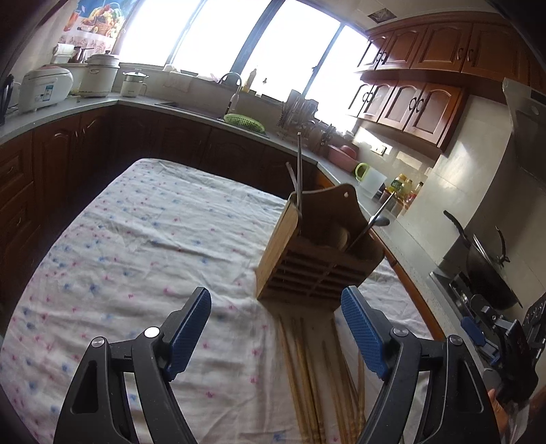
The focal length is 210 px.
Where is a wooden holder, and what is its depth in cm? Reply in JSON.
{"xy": [317, 253], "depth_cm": 24.5}
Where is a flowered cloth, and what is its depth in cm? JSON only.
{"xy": [137, 239], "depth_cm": 25.9}
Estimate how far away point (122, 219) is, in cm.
27.3
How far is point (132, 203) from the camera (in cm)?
31.2
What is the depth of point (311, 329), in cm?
27.4
